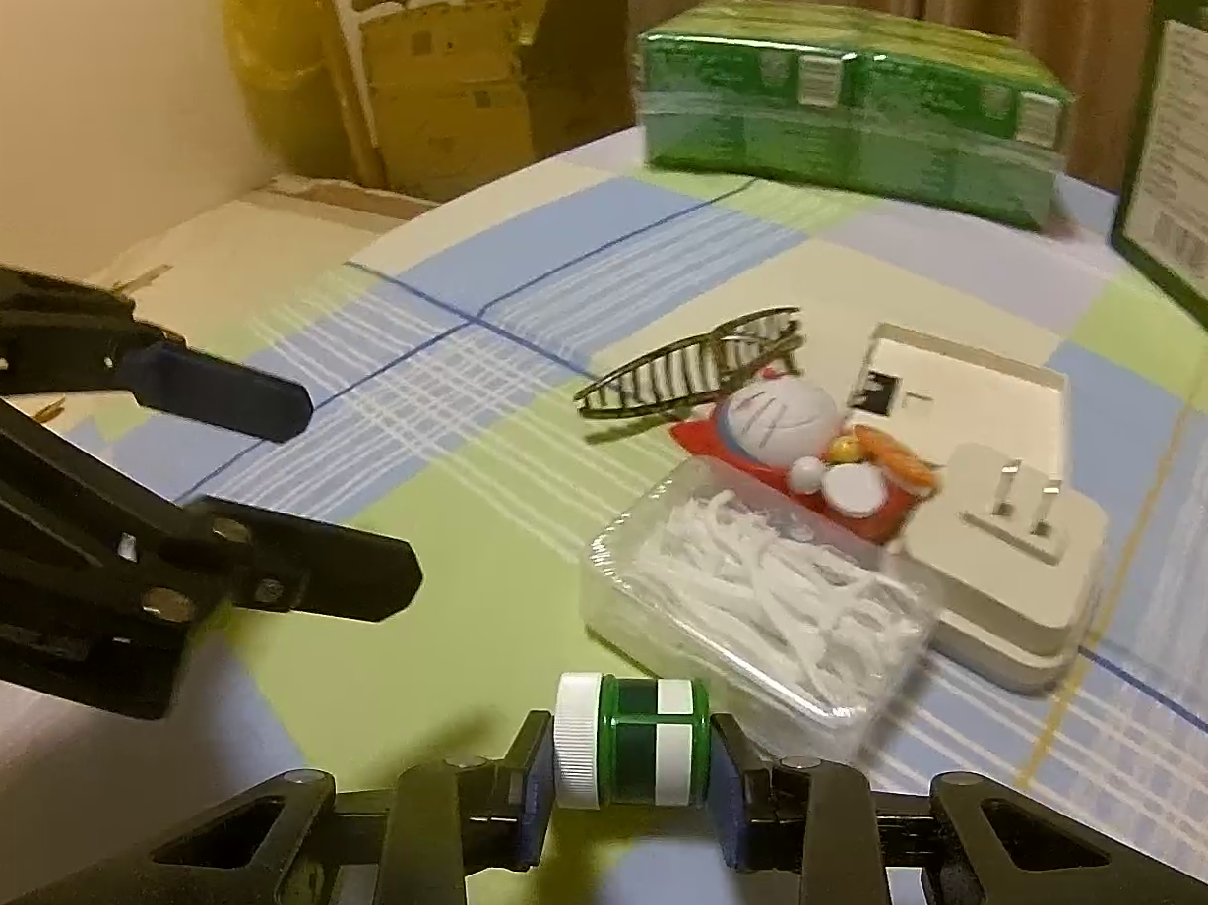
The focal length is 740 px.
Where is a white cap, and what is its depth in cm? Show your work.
Position in the image: (574, 733)
Edge pixels: (575, 808), (578, 672)
Size in the image = √((578 − 575)² + (808 − 672)²) = 136 px
Real size ≈ 2.6 cm
Depth = focal length × real size / size in the image = 740 × 2.6 / 136 = 14.1 cm
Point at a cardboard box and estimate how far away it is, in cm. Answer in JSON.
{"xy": [481, 89], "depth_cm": 95.1}
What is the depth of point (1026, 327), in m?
0.308
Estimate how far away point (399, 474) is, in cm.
25.7
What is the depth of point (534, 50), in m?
0.883
